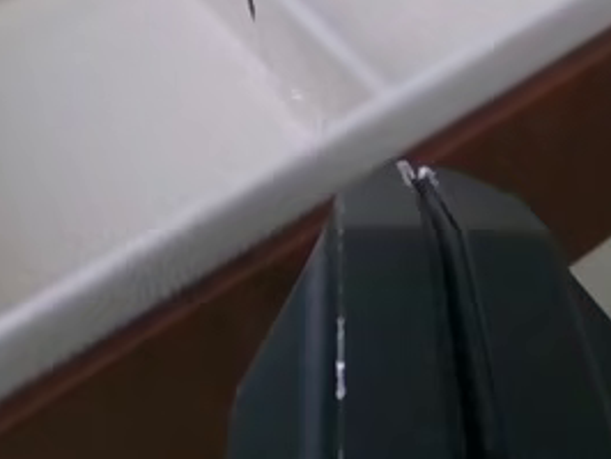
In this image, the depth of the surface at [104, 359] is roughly 103 mm.
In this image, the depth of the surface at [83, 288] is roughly 99 mm.
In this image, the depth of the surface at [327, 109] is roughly 173 mm.
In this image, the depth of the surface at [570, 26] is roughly 116 mm.
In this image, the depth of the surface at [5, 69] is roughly 206 mm.
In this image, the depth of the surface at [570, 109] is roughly 121 mm.
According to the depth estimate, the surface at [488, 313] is 67 mm from the camera.
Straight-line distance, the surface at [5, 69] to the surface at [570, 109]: 137 mm.
